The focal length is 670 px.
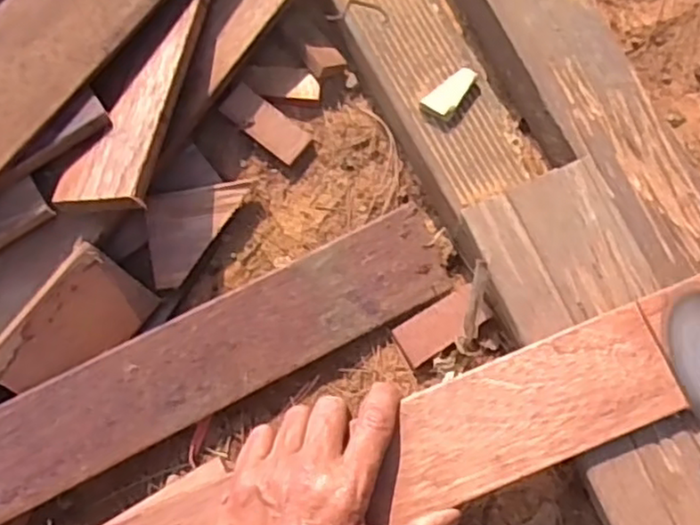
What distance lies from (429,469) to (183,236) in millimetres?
223

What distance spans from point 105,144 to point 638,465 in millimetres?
372

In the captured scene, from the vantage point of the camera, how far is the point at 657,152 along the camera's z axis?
1.467 feet

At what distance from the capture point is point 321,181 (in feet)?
1.608

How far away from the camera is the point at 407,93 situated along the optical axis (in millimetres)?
465

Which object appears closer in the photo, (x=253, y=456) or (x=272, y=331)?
(x=253, y=456)

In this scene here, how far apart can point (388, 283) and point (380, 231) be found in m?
0.035

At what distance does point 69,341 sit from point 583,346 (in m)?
0.321

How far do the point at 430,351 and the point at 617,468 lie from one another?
13.3 cm

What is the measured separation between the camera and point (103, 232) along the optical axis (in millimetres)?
446

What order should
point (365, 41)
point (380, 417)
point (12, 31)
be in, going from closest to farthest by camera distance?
point (380, 417)
point (12, 31)
point (365, 41)

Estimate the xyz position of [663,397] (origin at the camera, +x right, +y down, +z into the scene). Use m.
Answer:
(0.176, 0.076, 0.377)

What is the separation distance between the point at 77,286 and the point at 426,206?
0.792ft

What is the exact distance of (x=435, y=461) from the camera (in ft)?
1.249

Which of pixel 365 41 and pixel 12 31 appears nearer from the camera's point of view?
pixel 12 31

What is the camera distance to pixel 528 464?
14.84 inches

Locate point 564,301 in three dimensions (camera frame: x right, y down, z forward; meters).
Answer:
(0.129, 0.023, 0.406)

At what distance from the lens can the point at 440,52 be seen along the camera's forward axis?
1.551ft

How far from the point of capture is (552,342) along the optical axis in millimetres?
391

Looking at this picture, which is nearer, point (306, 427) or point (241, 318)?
point (306, 427)

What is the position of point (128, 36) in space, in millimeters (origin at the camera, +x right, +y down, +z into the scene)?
(-142, -144, 431)

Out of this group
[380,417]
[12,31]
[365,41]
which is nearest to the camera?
[380,417]

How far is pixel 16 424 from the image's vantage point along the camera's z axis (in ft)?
1.335
